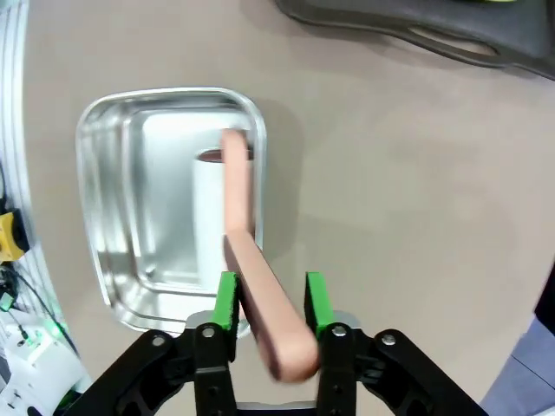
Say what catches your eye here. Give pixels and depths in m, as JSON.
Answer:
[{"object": "pan", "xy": [94, 173], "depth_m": 0.201}]

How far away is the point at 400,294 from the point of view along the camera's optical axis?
28.0cm

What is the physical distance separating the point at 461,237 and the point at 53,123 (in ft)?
1.290

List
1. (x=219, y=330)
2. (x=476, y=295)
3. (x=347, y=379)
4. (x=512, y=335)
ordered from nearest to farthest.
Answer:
1. (x=347, y=379)
2. (x=219, y=330)
3. (x=476, y=295)
4. (x=512, y=335)

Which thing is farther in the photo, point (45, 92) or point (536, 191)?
point (536, 191)

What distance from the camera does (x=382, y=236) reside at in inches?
10.23

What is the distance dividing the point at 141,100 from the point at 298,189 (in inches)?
5.44

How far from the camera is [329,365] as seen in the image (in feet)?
0.285

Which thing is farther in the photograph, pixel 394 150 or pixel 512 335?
pixel 512 335

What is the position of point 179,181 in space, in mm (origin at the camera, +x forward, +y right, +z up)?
(246, -80, 26)

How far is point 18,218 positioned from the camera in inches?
16.17

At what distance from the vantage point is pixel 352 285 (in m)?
0.277

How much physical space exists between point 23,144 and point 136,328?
0.702 ft

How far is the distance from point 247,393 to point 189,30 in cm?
37.6

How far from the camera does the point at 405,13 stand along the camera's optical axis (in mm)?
194

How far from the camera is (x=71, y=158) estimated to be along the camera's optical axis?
24.0cm

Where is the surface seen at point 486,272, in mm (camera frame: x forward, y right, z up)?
(273, 216, -61)

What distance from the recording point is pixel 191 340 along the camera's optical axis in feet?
0.332
